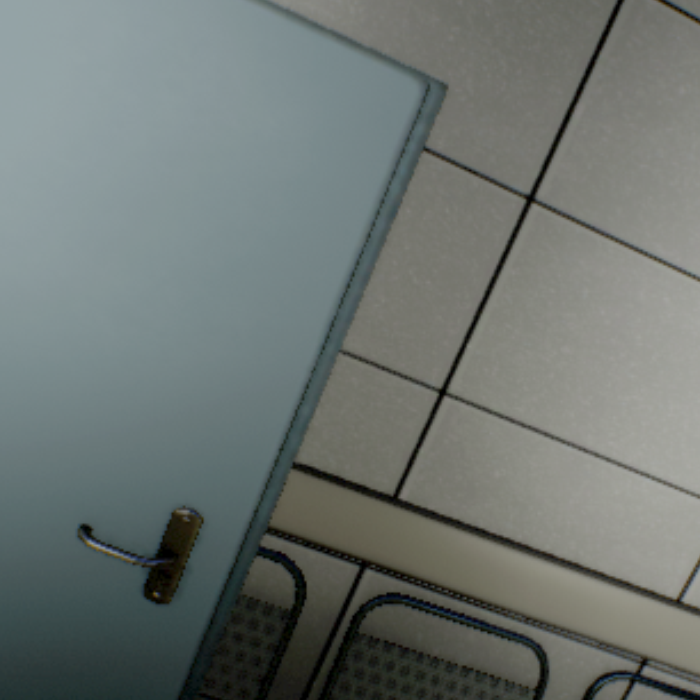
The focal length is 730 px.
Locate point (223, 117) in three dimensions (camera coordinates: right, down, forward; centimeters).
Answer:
(-22, -43, 143)

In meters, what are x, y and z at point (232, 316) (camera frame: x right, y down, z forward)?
(-0.22, -0.06, 1.49)

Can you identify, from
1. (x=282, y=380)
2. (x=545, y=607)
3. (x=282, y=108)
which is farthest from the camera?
(x=545, y=607)

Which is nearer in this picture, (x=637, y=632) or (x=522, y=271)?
(x=522, y=271)

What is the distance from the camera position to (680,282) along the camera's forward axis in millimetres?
1636

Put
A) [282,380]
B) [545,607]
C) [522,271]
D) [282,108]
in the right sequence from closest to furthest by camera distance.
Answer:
[282,108]
[282,380]
[522,271]
[545,607]

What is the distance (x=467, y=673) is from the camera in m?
1.80

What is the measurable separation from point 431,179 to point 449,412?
1.77 ft

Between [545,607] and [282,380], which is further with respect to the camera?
[545,607]

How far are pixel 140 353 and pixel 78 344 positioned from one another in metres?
0.12

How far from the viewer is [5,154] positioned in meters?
1.49

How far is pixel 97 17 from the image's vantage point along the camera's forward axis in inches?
56.1

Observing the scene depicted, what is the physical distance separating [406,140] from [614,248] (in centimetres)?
58

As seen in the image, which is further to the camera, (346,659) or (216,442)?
(346,659)

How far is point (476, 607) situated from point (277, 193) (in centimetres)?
114

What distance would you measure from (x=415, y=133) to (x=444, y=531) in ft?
3.02

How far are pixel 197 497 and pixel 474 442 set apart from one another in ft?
2.11

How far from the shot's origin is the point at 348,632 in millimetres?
1784

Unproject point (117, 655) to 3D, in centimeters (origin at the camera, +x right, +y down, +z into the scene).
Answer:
(-49, 67, 166)

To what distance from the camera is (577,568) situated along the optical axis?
1.75 meters

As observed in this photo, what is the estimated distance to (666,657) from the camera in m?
1.80

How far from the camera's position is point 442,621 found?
1.85 metres

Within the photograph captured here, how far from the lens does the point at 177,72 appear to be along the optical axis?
1.42 meters
